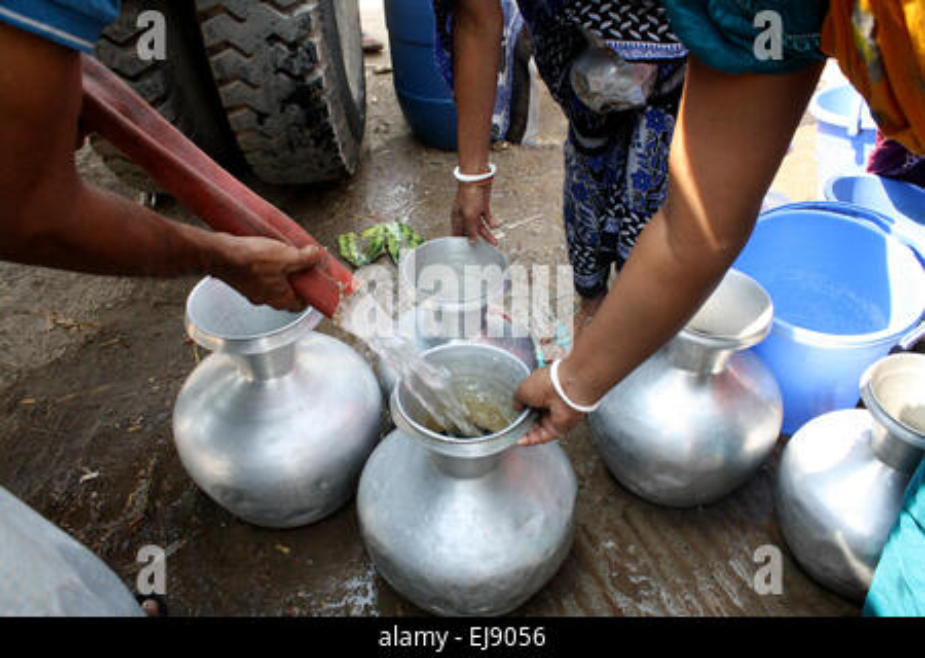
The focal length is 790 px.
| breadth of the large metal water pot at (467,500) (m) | 0.281 |
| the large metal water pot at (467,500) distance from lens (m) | 1.017 |
